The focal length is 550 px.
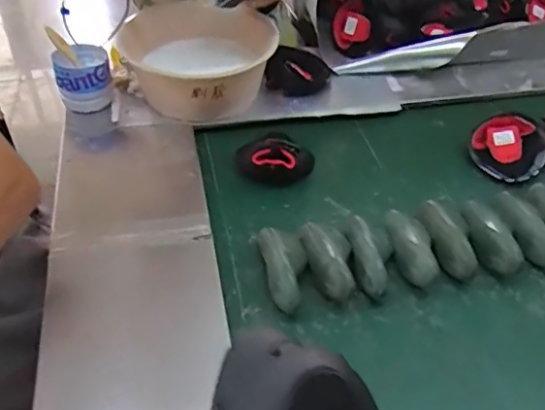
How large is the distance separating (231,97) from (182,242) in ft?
1.100

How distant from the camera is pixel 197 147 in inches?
41.25

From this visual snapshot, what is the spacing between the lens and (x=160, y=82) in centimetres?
105.2

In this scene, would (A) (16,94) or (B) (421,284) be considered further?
(A) (16,94)

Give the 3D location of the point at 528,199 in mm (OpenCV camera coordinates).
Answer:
(443, -9, 957)

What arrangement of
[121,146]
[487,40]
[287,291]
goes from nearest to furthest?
1. [287,291]
2. [121,146]
3. [487,40]

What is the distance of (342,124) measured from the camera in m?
1.121

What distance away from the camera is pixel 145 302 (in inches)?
30.98

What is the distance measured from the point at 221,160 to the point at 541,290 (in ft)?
1.929

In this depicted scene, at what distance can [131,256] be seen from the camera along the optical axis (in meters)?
0.844

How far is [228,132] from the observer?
42.80 inches

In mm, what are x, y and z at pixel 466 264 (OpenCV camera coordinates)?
(294, 90, 833)

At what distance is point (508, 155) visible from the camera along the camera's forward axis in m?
1.039

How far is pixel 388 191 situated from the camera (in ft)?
3.166

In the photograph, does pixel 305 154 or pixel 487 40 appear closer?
pixel 305 154

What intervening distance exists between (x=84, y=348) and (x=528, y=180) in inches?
31.19

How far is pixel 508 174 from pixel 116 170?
71.1cm

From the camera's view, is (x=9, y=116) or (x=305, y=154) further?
(x=9, y=116)

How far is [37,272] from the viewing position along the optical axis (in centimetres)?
91.0

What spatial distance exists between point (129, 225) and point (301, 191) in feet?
1.007

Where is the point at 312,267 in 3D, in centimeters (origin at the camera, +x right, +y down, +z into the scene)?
(6.0, 9.3, 82.2)

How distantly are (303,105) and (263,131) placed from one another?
0.379ft

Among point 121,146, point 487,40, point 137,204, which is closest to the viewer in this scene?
point 137,204
